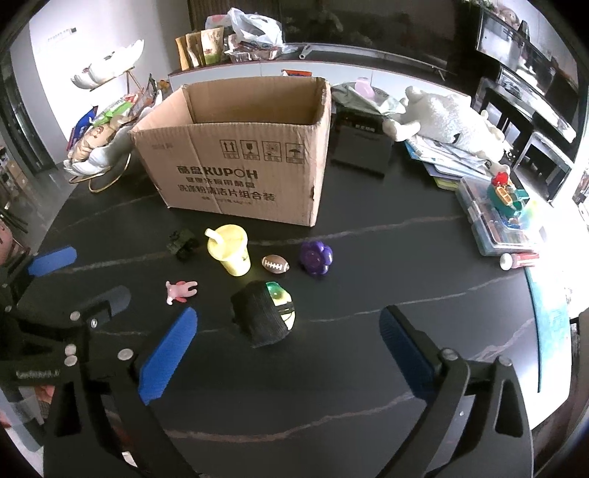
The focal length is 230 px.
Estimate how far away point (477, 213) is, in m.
0.270
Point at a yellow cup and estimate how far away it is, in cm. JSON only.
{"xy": [228, 241], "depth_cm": 22.7}
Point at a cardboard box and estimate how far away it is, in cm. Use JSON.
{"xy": [238, 146], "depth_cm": 20.3}
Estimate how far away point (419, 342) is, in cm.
7.3
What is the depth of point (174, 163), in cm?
23.8
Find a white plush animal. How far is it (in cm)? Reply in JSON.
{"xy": [448, 120], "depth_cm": 31.3}
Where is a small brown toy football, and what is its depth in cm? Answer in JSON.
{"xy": [275, 264], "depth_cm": 25.4}
